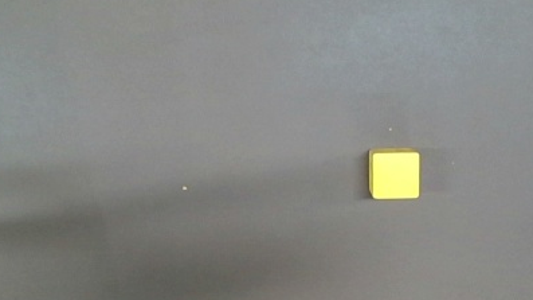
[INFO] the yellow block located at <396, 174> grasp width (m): 0.055
